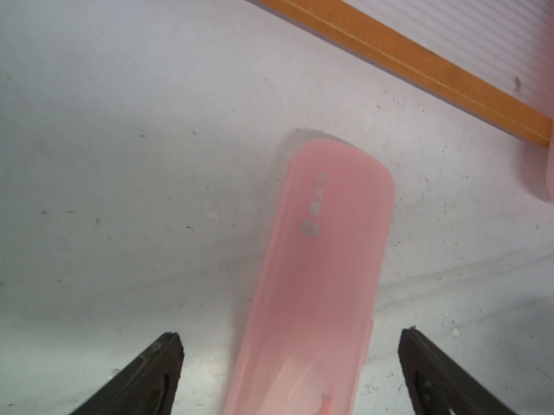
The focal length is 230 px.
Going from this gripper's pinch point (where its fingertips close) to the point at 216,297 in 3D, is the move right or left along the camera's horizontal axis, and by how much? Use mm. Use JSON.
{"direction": "left", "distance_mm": 38}

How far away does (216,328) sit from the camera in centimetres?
13.6

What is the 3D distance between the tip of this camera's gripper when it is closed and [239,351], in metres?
0.058

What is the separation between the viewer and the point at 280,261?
0.147 meters

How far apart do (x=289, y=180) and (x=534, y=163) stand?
23.4 centimetres

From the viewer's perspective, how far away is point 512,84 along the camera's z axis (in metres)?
0.199

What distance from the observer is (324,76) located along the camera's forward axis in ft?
0.531

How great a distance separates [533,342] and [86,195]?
1.150ft

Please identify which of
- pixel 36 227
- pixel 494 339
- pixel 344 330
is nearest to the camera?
pixel 36 227

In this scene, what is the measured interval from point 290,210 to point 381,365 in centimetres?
12.0

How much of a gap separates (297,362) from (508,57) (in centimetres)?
29.2

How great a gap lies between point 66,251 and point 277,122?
133 millimetres

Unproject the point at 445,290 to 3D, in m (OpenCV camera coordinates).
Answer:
(0.130, 0.060, 0.176)

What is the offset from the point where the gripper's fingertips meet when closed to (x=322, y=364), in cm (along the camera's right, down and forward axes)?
(2.7, 4.5, 5.5)

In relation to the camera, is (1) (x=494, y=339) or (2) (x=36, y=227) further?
(1) (x=494, y=339)

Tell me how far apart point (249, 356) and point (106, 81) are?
0.168 meters

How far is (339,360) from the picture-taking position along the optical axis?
0.153 m

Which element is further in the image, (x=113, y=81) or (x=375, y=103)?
(x=375, y=103)

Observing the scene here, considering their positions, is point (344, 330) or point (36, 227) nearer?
point (36, 227)

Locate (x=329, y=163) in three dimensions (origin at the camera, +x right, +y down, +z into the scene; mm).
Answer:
(37, -28, 159)

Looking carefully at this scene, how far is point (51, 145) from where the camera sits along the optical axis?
0.122m

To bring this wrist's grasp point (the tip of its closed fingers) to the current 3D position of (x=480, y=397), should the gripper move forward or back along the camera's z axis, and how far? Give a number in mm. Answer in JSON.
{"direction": "back", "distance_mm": 37}

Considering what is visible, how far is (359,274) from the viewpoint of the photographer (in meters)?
0.160

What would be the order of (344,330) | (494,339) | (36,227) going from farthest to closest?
1. (494,339)
2. (344,330)
3. (36,227)

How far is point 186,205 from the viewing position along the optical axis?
0.446ft

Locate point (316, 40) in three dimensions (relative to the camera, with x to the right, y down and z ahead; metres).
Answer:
(0.028, -0.109, 0.162)

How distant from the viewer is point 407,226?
0.171 meters
